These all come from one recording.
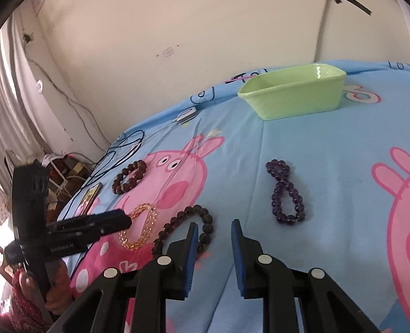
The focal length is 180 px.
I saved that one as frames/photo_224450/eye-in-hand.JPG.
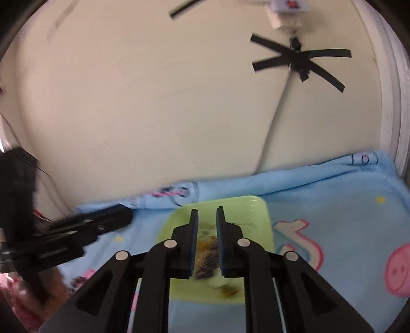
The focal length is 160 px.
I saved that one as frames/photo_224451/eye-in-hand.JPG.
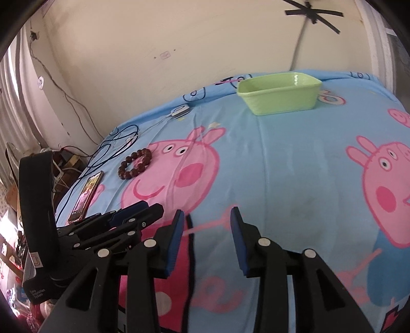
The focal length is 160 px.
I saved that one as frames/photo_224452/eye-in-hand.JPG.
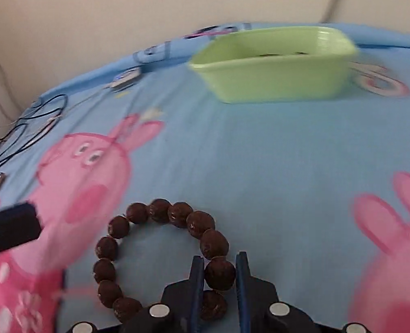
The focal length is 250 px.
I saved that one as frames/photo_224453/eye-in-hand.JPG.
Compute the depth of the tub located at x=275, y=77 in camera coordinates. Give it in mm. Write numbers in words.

two hundred twenty-five millimetres

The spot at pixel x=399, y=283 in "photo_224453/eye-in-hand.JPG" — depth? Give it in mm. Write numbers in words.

ninety-two millimetres

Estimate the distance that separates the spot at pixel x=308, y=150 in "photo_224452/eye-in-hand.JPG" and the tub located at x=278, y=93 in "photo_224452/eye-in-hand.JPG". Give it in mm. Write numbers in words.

one hundred twenty-one millimetres

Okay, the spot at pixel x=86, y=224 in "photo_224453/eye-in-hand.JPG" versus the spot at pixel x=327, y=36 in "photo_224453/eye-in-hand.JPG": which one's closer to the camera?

the spot at pixel x=86, y=224 in "photo_224453/eye-in-hand.JPG"

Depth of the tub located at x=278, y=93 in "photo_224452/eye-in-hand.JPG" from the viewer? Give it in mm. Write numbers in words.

two hundred twenty-four millimetres

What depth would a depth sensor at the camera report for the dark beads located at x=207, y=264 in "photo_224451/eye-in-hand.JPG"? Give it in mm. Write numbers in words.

two hundred eighteen millimetres

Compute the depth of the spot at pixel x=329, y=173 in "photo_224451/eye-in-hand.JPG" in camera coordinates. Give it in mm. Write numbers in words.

two hundred forty-eight millimetres

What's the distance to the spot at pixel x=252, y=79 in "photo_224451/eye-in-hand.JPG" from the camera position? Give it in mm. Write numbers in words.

two hundred twenty-nine millimetres

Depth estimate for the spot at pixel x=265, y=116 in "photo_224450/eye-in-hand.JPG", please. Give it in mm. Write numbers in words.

two hundred fifty-three millimetres

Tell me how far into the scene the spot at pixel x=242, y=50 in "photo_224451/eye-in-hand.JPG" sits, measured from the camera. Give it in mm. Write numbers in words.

two hundred one millimetres

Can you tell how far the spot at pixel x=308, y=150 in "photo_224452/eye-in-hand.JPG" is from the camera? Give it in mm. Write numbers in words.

one hundred seventy-one millimetres

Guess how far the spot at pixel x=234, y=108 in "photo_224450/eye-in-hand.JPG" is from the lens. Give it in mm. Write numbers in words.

three hundred sixty-five millimetres

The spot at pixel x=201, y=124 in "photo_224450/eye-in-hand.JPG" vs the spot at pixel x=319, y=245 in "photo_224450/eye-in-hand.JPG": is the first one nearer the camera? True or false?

false

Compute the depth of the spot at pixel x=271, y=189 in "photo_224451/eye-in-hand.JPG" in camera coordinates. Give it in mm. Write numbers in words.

two hundred ninety-two millimetres

